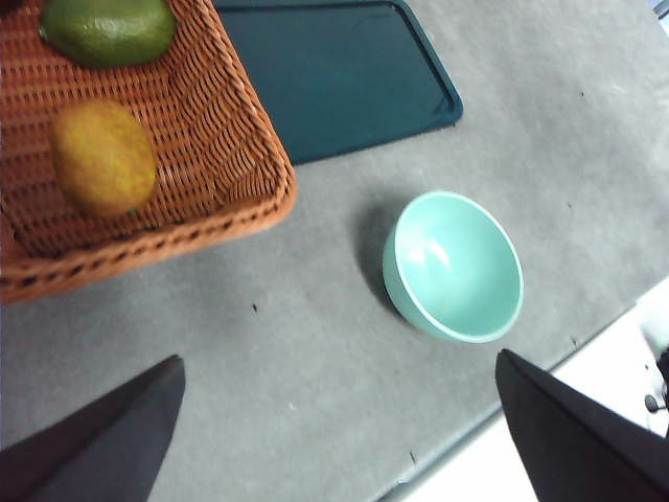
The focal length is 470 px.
**Which of point (197, 120) and point (628, 373) is at the greater distance from the camera?**
point (628, 373)

**Which of point (356, 188) and the basket at (225, 126) is at the greater distance from the camera?**
point (356, 188)

**From point (220, 49), how far is the basket at (225, 126), in cm? Number only.**
5.1

**What depth does the camera see point (220, 49) at, in cm? Number only.**
32.6

**Let me know whether point (26, 172) is farther from the camera than 20 centimetres. Answer yes or no.**
yes

**How far does the camera sit from point (98, 321), in cm? Number only.**
29.3

